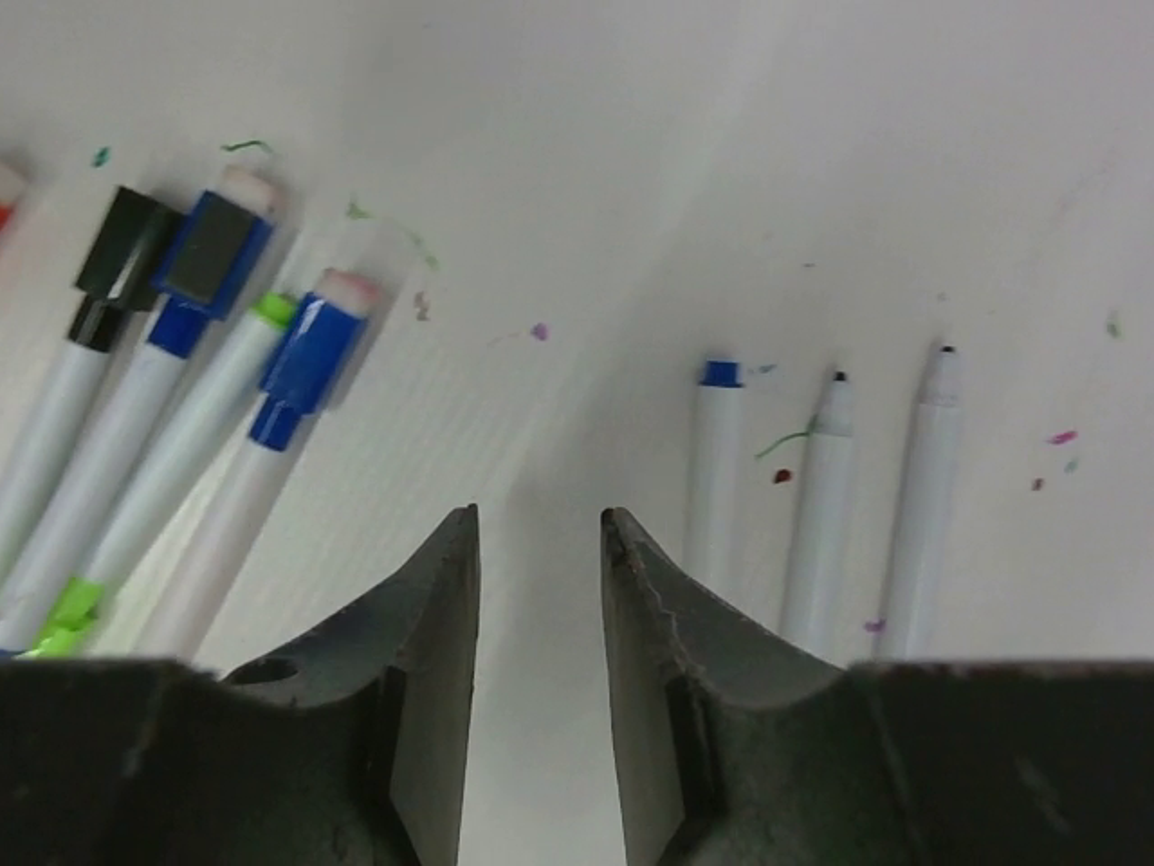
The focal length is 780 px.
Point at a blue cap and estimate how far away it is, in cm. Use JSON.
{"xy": [305, 368], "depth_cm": 16.0}
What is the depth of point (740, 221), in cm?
17.5
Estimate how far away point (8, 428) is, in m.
0.166
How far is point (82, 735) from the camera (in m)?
0.033
